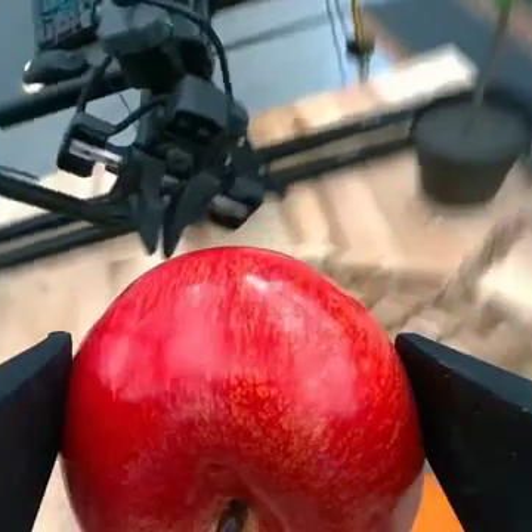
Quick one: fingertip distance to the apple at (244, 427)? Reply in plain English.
The Euclidean distance from the gripper fingertips to the apple at (244, 427) is 3.3cm.

